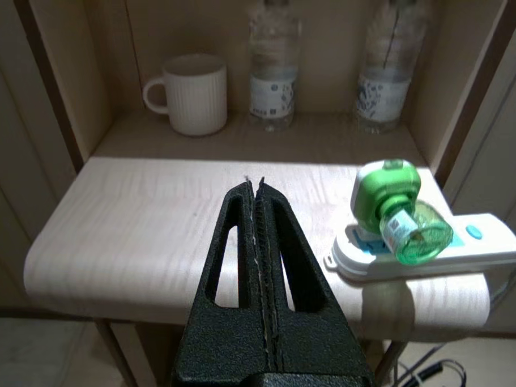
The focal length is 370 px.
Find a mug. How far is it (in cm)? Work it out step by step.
Position in the image: (191, 80)
Edge pixels: (184, 55), (185, 134)
Size in the image = sqrt((185 - 184)**2 + (134 - 55)**2) = 79 px
Real size ~ 10.3 cm
Distance from the camera = focal length * real size / size in the image = 370 * 10.3 / 79 = 48.2 cm
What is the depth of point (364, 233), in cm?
30.0
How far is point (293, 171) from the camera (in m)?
0.427
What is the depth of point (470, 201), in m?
0.643
